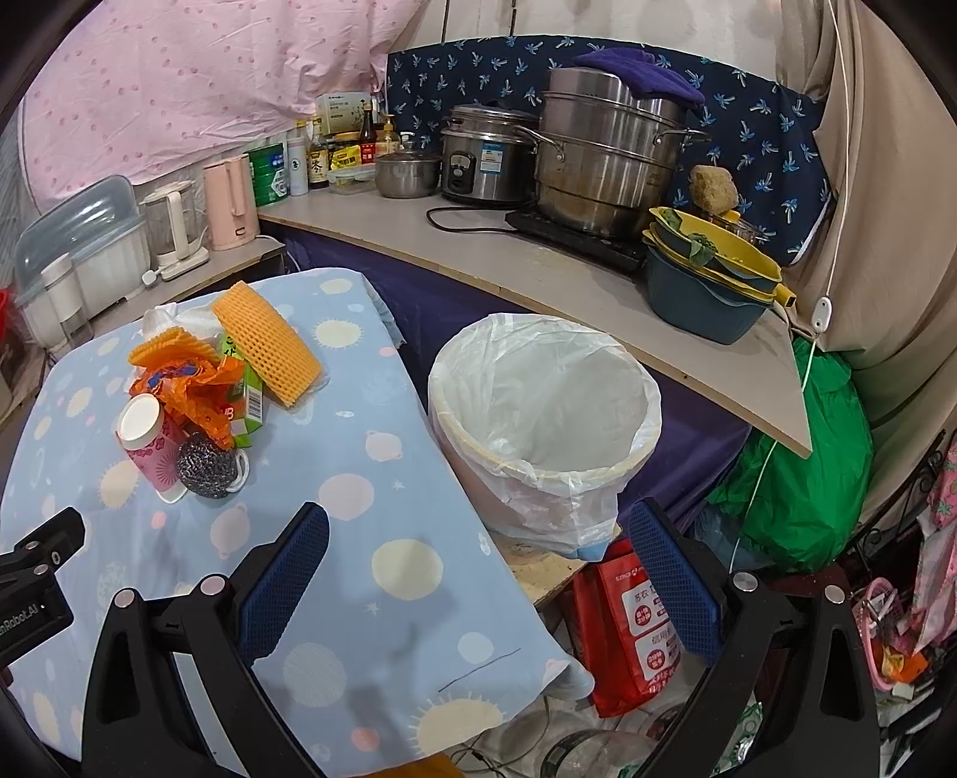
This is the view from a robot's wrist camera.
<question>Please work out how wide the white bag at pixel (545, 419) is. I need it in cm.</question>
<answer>about 21.4 centimeters</answer>
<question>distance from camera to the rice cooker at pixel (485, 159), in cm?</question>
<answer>about 71.7 centimeters</answer>
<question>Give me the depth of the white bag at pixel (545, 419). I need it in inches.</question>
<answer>about 21.3 inches</answer>
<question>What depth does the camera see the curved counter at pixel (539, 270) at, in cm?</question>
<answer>about 56.8 centimeters</answer>
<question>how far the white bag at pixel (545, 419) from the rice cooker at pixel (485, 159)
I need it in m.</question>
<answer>about 0.611 meters</answer>
